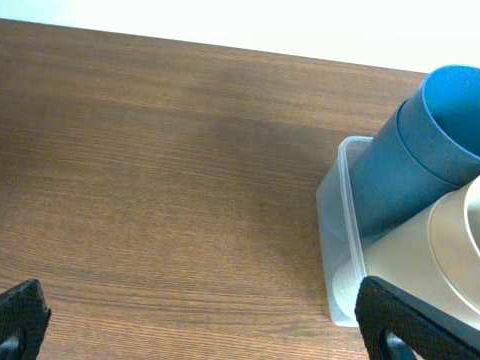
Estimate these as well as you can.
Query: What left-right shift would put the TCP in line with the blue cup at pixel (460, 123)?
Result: right by 0.212 m
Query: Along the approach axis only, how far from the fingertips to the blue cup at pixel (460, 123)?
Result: around 0.190 m
